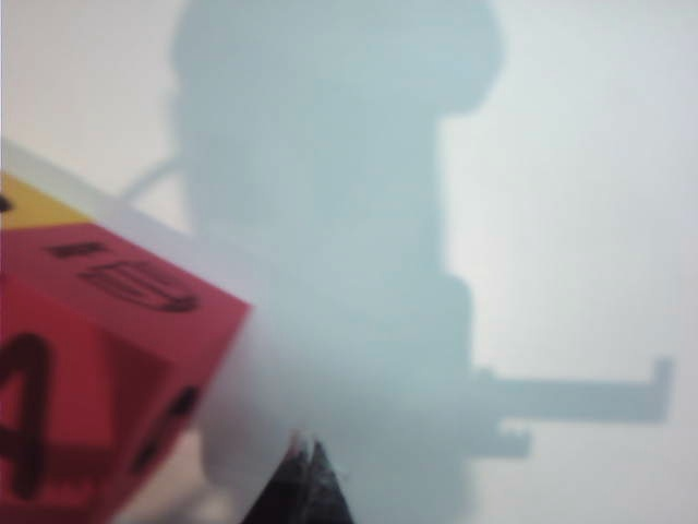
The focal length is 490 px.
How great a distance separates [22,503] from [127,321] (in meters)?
0.039

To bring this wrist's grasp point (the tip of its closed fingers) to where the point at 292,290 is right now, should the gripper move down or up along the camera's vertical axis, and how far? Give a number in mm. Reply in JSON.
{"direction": "up", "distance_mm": 29}

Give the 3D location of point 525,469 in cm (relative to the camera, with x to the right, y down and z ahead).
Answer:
(4.8, 5.9, 14.0)

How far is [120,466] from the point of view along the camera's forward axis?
95mm

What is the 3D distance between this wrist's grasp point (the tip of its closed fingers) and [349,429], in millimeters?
48

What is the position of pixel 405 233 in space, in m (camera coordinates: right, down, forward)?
(0.013, -0.007, 0.133)

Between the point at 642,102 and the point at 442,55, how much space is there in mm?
51

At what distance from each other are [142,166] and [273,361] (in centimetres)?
6.4

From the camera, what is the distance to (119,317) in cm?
9.6

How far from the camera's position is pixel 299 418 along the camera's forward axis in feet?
0.466

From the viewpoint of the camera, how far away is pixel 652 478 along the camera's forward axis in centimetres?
13.8

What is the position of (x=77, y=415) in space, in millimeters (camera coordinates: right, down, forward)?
(-51, 28, 91)

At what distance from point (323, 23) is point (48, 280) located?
0.087 meters

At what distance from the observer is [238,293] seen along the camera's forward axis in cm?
13.8

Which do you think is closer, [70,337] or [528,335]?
[70,337]

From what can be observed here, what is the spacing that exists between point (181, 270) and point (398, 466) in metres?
0.083

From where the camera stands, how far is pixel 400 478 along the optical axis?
0.468 ft

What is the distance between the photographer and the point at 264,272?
0.449 feet

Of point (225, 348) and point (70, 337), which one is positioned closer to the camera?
point (70, 337)

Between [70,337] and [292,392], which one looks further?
[292,392]

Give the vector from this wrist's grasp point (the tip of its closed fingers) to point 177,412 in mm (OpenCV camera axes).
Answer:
(-33, -2, 21)

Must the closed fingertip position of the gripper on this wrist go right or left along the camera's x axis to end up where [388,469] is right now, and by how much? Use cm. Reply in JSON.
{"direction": "right", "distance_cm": 1.9}

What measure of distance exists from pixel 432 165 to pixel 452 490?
92 millimetres

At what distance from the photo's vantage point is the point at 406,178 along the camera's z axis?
13.1 centimetres

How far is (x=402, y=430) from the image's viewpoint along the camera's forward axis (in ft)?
0.461
